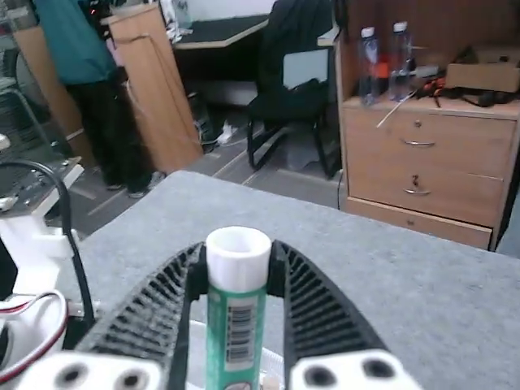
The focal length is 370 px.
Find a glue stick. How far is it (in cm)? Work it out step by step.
Position in the image: (236, 339)
Opposite edges: (207, 308), (264, 308)
Apparent span = 264 - 207 = 57 px
Real span ≈ 1.9 cm
Depth = focal length * real span / apparent span = 370 * 1.9 / 57 = 12.3 cm
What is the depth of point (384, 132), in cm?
127.1
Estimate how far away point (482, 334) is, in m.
0.400
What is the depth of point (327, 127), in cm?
211.9
